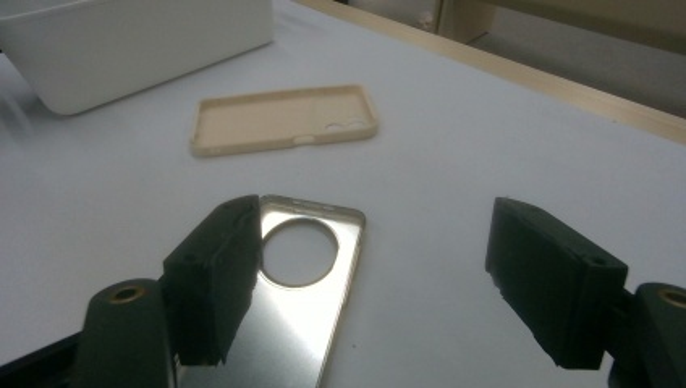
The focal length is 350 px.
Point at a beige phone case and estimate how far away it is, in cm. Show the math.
Location: (282, 122)
Edge pixels: (192, 129), (374, 109)
Span in pixels = sqrt((374 - 192)^2 + (129 - 109)^2) = 183 px
Real span: about 16.9 cm
Distance = focal length * real span / span in pixels = 350 * 16.9 / 183 = 32.3 cm
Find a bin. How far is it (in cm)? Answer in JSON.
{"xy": [136, 41], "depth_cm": 33.7}
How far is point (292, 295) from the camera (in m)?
0.210
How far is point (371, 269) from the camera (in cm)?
22.3
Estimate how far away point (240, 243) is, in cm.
8.0
